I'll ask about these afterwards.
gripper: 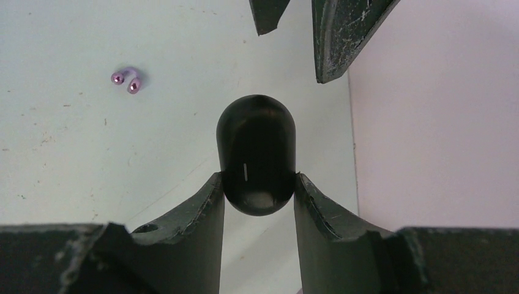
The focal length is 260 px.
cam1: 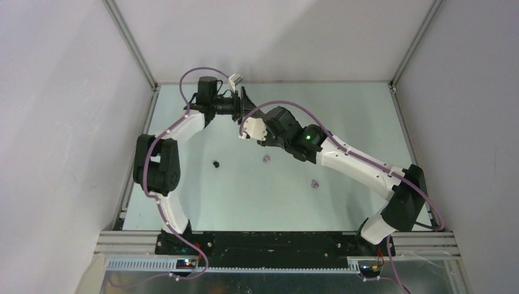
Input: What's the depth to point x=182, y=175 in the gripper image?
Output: 14.2 inches
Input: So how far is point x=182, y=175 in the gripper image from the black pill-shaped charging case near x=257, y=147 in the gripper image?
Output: 10.3 inches
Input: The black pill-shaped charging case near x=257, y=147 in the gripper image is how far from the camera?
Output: 4.9 inches
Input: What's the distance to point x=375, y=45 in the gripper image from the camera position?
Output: 20.2 inches
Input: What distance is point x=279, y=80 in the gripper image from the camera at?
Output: 17.2 inches
